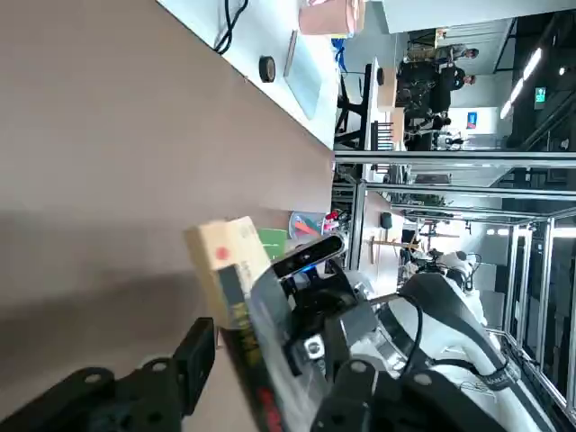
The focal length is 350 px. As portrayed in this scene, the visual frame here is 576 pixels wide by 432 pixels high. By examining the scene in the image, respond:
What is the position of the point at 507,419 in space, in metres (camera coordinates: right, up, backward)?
(0.285, -0.261, -0.454)

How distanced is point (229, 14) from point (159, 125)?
0.283 meters

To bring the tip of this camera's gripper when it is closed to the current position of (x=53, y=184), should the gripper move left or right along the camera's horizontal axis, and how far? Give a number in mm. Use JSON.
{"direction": "left", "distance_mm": 241}

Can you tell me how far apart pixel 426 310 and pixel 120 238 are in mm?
401

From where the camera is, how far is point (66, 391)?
0.094 m

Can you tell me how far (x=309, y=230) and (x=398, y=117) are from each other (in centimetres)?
156.2

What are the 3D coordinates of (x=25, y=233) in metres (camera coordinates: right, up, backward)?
(-0.262, -0.012, -0.344)

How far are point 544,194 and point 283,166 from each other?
1.305m

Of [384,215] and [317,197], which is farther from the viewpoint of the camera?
[384,215]

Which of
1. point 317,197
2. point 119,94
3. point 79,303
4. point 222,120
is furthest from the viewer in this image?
point 317,197

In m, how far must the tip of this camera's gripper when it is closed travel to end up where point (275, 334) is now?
0.025

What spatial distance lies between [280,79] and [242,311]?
78.4 cm

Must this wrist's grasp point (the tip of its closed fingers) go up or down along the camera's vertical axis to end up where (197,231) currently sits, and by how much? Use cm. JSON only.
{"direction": "up", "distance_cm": 4.6}

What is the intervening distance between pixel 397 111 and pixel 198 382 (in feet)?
7.690

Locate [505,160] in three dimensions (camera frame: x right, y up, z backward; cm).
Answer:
(65.2, 18.3, -104.6)

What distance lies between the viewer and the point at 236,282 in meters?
0.160

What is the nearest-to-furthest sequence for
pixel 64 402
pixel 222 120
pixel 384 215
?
pixel 64 402 → pixel 222 120 → pixel 384 215

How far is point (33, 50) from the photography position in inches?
13.28

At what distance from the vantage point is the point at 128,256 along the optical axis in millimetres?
463

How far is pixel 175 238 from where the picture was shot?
1.786 ft

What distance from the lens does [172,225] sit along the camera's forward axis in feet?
1.764

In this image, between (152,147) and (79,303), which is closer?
(79,303)

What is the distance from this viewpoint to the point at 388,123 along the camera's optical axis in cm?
212.3

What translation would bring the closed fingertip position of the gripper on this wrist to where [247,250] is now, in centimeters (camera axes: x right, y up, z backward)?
(-1.3, 3.5, -2.4)

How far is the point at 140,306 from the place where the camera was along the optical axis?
0.491 meters

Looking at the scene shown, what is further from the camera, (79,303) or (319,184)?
(319,184)

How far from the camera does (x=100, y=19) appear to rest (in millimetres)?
398
